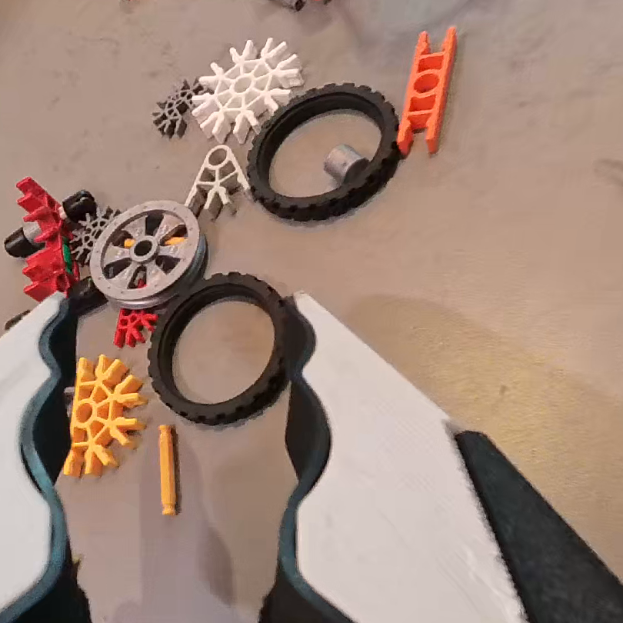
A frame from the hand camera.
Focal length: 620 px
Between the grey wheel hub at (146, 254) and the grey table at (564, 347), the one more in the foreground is the grey table.
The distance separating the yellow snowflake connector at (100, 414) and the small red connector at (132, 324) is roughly 3.0 cm.
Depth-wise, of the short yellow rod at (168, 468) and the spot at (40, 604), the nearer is the spot at (40, 604).
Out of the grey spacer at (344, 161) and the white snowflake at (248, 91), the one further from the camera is the white snowflake.
